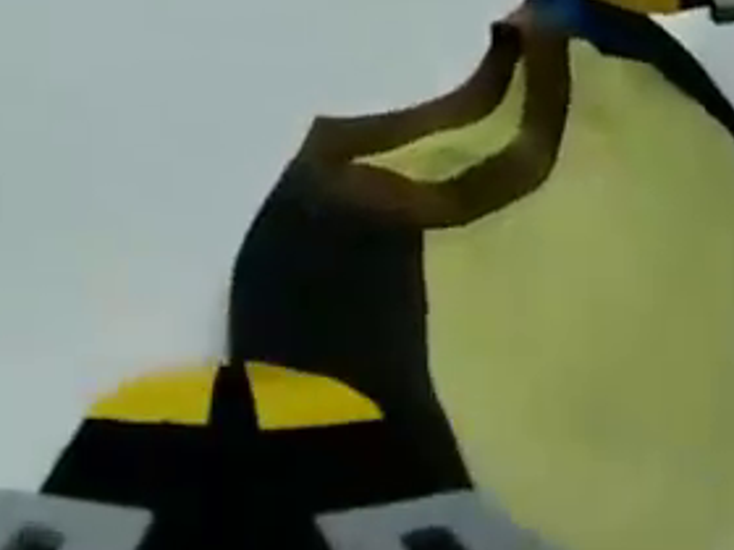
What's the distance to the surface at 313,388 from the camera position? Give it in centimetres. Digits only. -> 10.6
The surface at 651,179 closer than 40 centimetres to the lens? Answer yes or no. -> Yes.
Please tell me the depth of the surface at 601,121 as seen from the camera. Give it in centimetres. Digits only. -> 22.9
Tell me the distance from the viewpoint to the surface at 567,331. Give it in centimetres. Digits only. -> 17.3
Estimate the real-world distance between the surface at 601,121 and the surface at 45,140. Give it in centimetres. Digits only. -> 22.7
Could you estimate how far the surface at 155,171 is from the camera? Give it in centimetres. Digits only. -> 16.6
